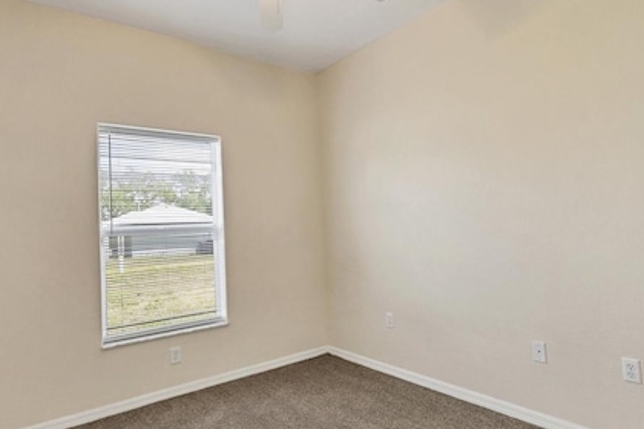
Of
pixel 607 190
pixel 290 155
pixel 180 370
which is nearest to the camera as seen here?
pixel 607 190

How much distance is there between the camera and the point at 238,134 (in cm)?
368

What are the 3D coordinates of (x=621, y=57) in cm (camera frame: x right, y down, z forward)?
(151, -79, 220)

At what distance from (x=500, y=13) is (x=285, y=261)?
251cm

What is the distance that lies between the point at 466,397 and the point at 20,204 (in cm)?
310

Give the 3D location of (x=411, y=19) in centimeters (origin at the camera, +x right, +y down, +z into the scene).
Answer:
(67, -146, 326)

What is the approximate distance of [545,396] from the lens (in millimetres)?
2567

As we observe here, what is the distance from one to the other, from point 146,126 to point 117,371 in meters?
1.72

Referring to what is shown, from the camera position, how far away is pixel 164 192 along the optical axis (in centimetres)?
335

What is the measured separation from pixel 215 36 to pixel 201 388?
8.79ft

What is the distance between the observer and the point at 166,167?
336 cm

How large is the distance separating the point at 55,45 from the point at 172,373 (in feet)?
7.82

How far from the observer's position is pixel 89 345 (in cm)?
291

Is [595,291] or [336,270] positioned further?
[336,270]

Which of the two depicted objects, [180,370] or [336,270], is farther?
[336,270]

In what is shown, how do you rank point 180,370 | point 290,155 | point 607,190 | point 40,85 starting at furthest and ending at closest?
point 290,155 → point 180,370 → point 40,85 → point 607,190

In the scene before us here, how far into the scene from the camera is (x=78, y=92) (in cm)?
292

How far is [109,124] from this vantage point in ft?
9.95

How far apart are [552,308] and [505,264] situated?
0.36m

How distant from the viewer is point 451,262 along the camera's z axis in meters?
3.06

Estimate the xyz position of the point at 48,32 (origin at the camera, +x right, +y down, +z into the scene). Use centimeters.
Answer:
(-176, -117, 282)

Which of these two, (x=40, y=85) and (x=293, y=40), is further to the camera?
(x=293, y=40)

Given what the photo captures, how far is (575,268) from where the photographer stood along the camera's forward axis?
7.89 ft
